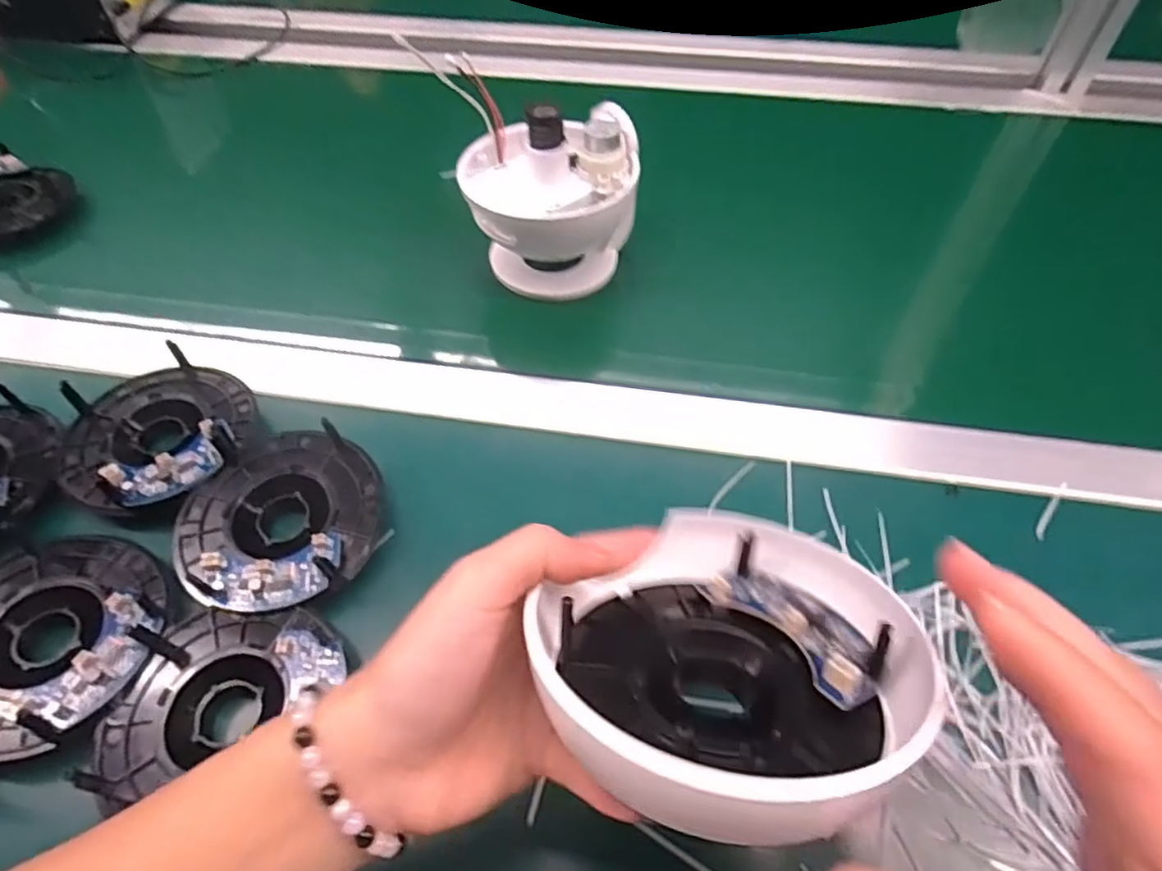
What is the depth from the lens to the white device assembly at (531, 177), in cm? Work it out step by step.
Opposite edges: (446, 57), (602, 288)
Actual size across the view ≈ 19.5 cm
Apparent size = √((602 − 446)² + (288 − 57)²) = 279 px
Focal length ≈ 660 px
Depth = focal length × actual size ÷ apparent size = 660 × 19.5 ÷ 279 = 46.1 cm
